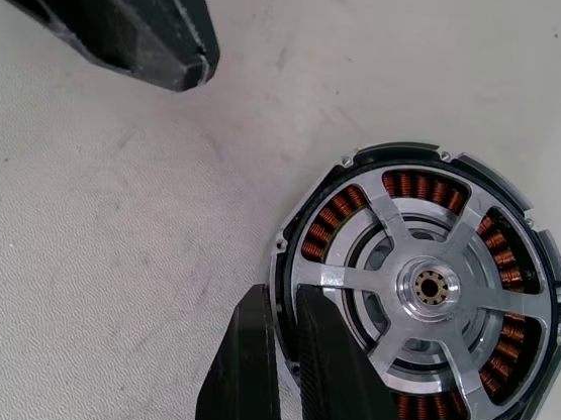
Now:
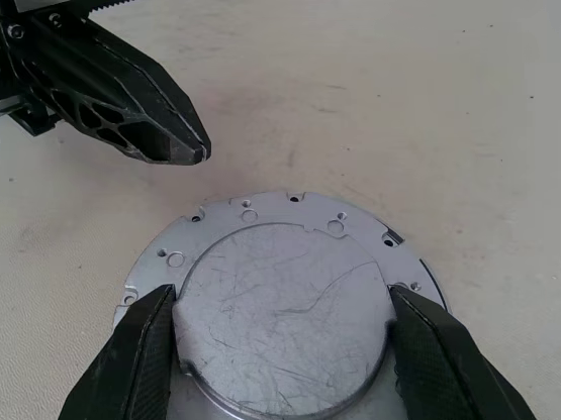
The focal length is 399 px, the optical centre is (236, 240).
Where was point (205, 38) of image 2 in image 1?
out of view
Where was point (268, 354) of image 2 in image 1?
hidden
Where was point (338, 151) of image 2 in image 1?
[336, 60]
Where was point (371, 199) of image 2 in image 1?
[361, 130]
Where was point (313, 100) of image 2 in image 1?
out of view
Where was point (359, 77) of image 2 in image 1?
out of view
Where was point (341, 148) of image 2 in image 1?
[341, 57]
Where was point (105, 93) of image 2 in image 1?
out of view
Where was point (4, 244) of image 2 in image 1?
out of view
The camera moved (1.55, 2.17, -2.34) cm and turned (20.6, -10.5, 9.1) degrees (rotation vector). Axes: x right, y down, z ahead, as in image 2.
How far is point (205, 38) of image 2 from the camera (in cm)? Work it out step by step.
Match in image 1: out of view, so can't triangulate
Estimated depth ≈ 26.9 cm
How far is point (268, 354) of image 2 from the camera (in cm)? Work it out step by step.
Match in image 1: hidden, so can't triangulate
Estimated depth ≈ 9.2 cm
